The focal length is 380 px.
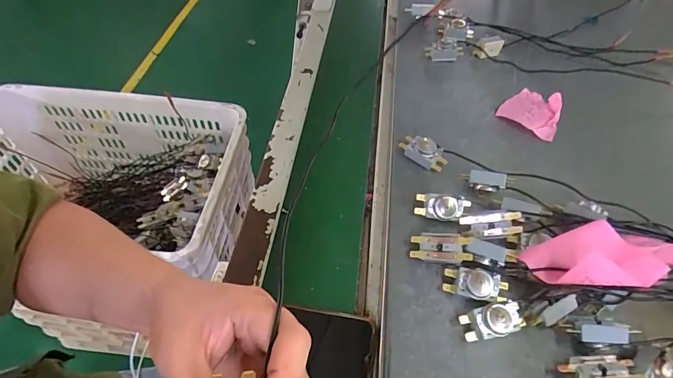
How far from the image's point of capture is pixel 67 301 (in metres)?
0.302

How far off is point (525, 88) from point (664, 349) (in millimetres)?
383

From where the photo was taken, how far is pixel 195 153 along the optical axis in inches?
29.15

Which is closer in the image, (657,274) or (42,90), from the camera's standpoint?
(657,274)

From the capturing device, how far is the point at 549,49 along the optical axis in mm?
666

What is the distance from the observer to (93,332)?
866 millimetres

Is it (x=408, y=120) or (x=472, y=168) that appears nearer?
(x=472, y=168)

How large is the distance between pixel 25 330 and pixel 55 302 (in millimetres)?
737

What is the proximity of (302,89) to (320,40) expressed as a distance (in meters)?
0.167

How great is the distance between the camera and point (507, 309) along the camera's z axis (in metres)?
0.340

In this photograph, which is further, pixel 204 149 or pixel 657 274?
pixel 204 149

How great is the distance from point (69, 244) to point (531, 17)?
3.156ft

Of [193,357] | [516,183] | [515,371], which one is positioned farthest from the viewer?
[516,183]

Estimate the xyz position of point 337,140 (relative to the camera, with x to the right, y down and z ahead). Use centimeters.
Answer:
(0.1, -6.7, 53.4)

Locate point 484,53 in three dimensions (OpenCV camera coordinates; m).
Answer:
(0.238, -0.219, 0.620)

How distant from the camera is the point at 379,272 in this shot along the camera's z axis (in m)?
0.417

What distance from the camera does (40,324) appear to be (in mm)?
849

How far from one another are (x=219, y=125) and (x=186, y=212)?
7.97 inches

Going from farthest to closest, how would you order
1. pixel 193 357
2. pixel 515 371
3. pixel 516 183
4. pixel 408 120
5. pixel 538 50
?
pixel 538 50, pixel 408 120, pixel 516 183, pixel 515 371, pixel 193 357

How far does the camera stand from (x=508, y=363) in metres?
0.334

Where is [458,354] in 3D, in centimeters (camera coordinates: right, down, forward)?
(10.7, 14.5, 33.7)

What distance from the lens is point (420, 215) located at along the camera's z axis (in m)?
0.422

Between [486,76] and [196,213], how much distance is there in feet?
1.727
